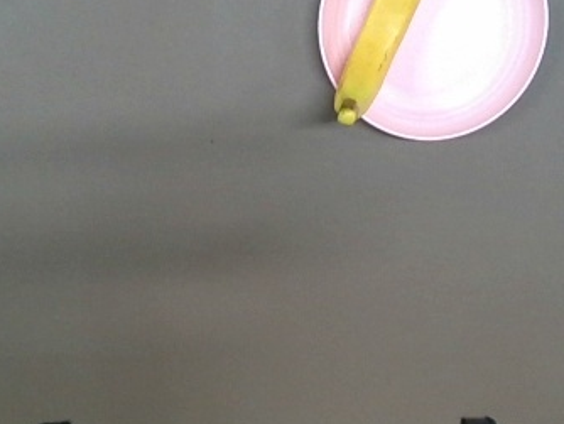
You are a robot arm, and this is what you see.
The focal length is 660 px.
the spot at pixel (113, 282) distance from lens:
66.3 cm
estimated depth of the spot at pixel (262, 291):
65.1 cm
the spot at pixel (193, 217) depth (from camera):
63.8 cm
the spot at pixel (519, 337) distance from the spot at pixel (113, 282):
40.7 cm
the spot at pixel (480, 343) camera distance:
64.6 cm
